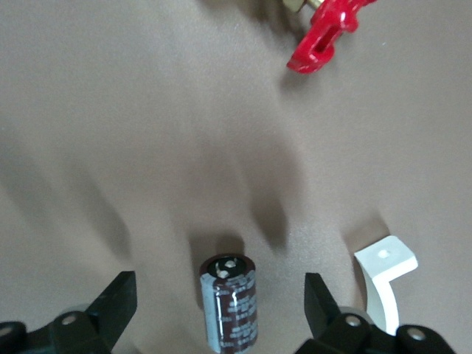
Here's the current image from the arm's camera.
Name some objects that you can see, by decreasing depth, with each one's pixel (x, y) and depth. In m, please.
- white curved bracket: [387, 259], 0.155 m
- brown cylindrical capacitor: [228, 281], 0.142 m
- red valve handle: [332, 18], 0.098 m

